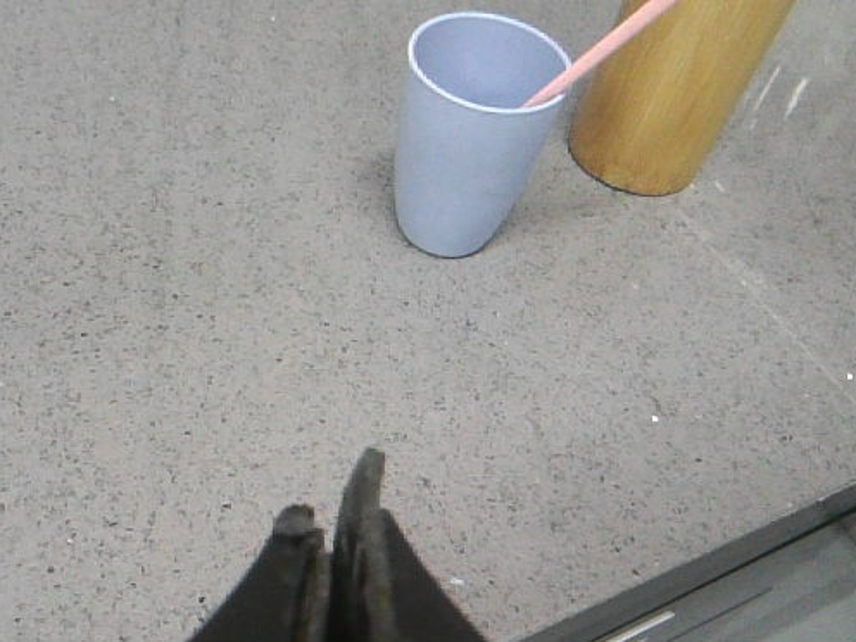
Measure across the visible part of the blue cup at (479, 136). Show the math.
Physical size ≈ 6.9 cm
Edge pixels: (398, 125), (542, 146)
Size in the image = √((542 − 398)² + (146 − 125)²) = 146 px
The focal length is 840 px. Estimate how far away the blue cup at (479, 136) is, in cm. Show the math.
Distance from the camera = focal length × physical size ÷ size in the image = 840 × 6.9 ÷ 146 = 39.7 cm
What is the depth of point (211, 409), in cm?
38.9
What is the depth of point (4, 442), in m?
0.368
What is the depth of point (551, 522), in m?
0.374
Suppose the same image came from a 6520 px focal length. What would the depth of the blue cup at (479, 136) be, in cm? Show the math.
Distance from the camera = focal length × physical size ÷ size in the image = 6520 × 6.9 ÷ 146 = 308.1 cm
